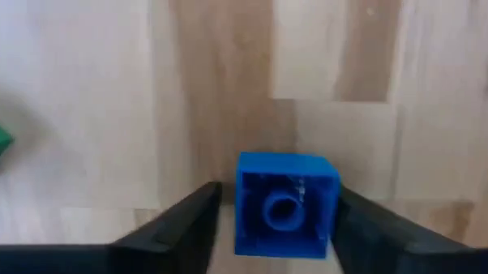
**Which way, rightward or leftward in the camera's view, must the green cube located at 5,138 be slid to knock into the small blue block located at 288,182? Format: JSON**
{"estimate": "rightward"}

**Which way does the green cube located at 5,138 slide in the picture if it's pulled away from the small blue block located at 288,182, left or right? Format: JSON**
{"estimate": "left"}

